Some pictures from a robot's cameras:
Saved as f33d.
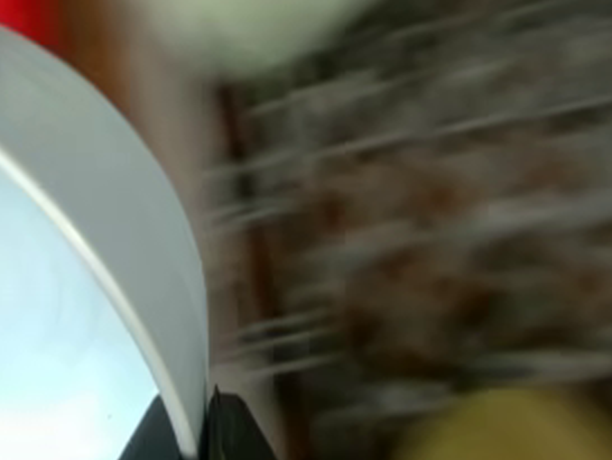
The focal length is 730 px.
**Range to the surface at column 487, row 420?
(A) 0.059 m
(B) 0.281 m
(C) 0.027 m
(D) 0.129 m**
B

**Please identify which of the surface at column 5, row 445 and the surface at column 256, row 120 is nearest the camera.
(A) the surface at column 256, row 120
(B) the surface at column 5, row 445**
B

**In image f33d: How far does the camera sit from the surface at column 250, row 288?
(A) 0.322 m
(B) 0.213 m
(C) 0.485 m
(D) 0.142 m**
A

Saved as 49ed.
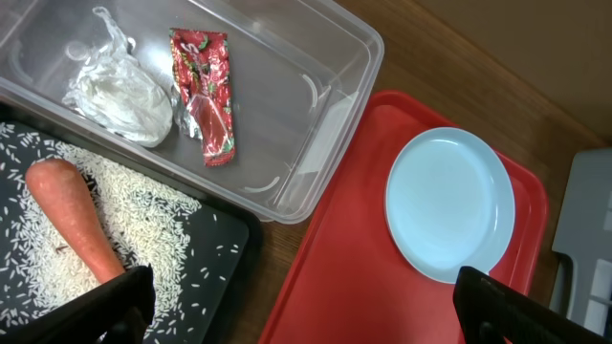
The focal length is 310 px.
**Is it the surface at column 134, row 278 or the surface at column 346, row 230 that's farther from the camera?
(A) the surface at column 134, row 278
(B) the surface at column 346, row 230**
B

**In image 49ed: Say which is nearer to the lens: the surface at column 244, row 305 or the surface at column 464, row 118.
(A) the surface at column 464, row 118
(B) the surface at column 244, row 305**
B

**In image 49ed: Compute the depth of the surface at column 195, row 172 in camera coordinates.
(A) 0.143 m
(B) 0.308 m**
B

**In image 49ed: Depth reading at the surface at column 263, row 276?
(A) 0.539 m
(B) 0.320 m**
B

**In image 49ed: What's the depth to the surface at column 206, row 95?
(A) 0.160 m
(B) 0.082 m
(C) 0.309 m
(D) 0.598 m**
C

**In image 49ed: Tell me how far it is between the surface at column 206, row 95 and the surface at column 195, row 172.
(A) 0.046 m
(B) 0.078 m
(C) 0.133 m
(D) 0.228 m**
B

